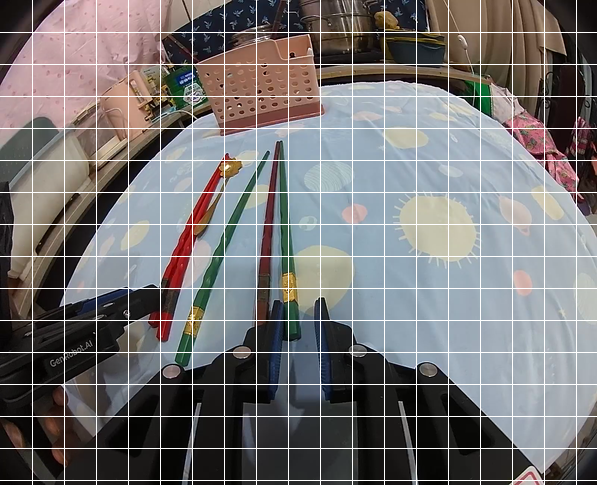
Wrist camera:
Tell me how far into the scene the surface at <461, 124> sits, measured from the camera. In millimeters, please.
232
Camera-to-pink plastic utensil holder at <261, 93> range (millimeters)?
299
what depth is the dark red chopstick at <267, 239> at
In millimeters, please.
166
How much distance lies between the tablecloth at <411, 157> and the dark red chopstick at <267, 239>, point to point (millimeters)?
160
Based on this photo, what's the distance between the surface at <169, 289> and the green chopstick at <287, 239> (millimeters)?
98
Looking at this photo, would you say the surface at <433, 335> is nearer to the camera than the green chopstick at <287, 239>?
yes
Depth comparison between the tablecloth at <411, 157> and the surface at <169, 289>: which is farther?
tablecloth at <411, 157>
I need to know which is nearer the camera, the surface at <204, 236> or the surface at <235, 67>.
surface at <204, 236>
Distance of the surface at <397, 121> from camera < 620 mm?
yes
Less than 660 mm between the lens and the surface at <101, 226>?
yes
